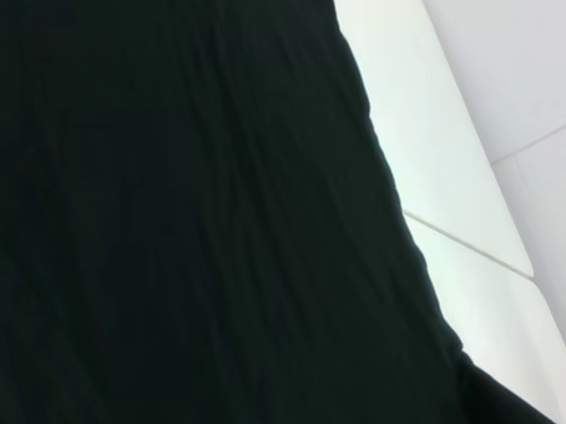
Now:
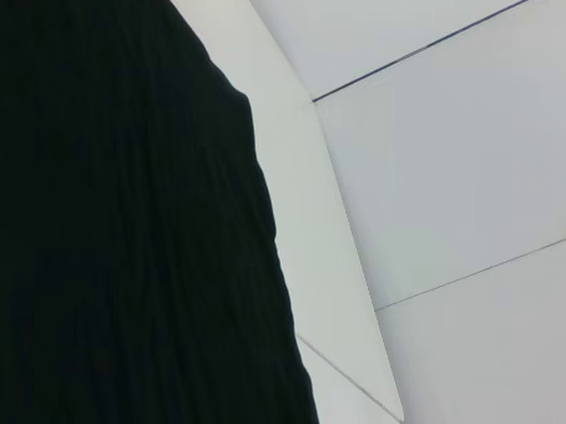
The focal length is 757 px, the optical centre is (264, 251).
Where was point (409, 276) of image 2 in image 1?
[526, 122]
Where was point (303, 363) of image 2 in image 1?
[416, 244]
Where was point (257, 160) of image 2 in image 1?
[339, 28]
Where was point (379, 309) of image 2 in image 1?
[496, 163]
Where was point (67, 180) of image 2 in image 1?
[132, 105]
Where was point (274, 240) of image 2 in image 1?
[369, 115]
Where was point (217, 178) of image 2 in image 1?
[297, 61]
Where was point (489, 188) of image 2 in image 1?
out of view
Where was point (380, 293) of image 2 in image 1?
[495, 145]
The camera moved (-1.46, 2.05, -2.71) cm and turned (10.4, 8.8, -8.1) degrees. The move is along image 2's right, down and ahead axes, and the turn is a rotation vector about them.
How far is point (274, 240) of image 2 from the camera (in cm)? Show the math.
In image 1: (369, 115)
Lens distortion: small
Without the rotation = (369, 115) rotated by (-10.4, -8.8, 8.1) degrees = (259, 262)
Disparity in y = 262 - 240 = 22 px
Pixels from centre = 262 - 251 = 11 px
Depth = (focal length * move down - pixels from centre * move ahead) / disparity = (757 * 2.05 - 11 * (-2.71)) / 22 = (1551.85 - (-29.81)) / 22 = 1581.66 / 22 = 71.9 cm
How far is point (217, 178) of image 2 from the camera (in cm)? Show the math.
In image 1: (297, 61)
Lens distortion: small
Without the rotation = (297, 61) rotated by (-10.4, -8.8, 8.1) degrees = (197, 200)
Disparity in y = 200 - 178 = 22 px
Pixels from centre = 200 - 251 = -51 px
Depth = (focal length * move down - pixels from centre * move ahead) / disparity = (757 * 2.05 - (-51) * (-2.71)) / 22 = (1551.85 - 138.21) / 22 = 1413.64 / 22 = 64.3 cm
